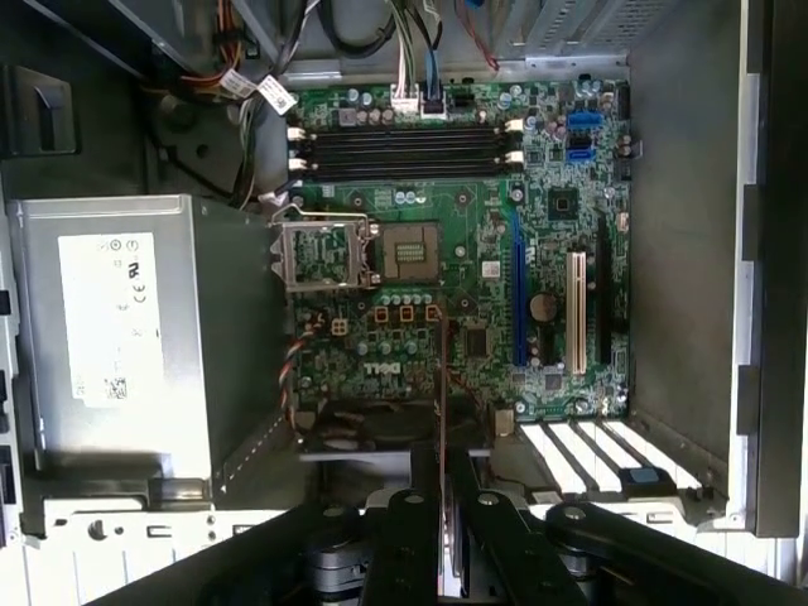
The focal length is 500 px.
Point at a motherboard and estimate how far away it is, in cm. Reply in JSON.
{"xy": [481, 201], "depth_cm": 35.6}
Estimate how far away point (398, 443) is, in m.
0.240
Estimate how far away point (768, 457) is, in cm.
21.2
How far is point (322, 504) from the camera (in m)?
0.112
